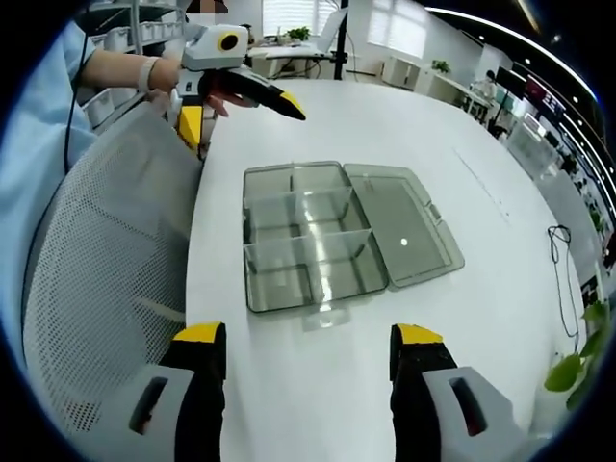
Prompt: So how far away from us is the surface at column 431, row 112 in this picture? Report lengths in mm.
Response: 556 mm.

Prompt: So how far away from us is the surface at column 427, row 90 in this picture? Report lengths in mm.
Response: 2375 mm.

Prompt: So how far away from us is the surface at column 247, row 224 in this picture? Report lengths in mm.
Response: 188 mm.

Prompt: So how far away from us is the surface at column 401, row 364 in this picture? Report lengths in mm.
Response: 62 mm.

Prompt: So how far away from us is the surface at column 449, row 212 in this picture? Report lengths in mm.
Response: 271 mm.

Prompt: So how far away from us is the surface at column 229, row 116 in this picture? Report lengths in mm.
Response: 405 mm.

